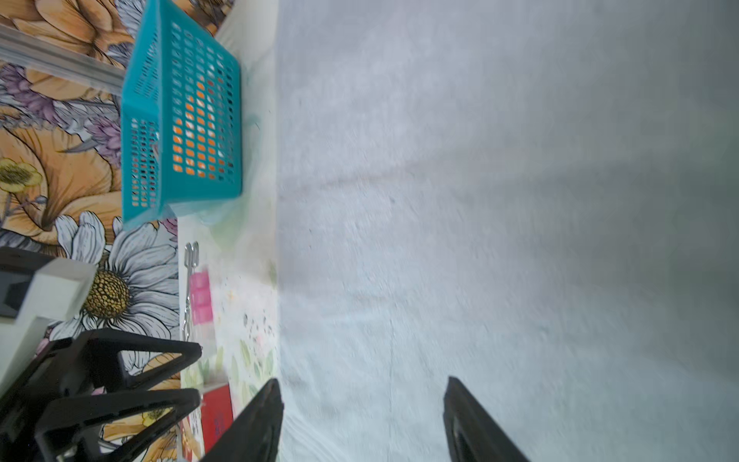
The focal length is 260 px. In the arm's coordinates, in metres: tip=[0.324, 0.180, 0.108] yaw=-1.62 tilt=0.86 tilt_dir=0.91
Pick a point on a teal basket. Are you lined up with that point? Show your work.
Teal basket: pixel (181, 108)
Going straight down, the gripper lands at: (464, 326)
Offset right in the image ≈ -0.308 m
Offset up in the image ≈ 0.201 m
Image right, in the arm's axes = (cos(yaw), sin(yaw)) = (cos(-1.62), sin(-1.62)) = (-0.049, -0.999)
Image up, in the arm's axes = (-sin(yaw), cos(yaw)) = (0.999, -0.049)
Move = offset right * image right + offset up * image up = -0.308 * (-0.049, -0.999) + 0.201 * (0.999, -0.049) = (0.216, 0.298) m
New position = tip + move = (0.324, 0.180) + (0.216, 0.298) = (0.540, 0.478) m
Length of the move = sqrt(0.216^2 + 0.298^2) = 0.368 m
Lined up (within 0.02 m)? 0.368 >= 0.02, so no
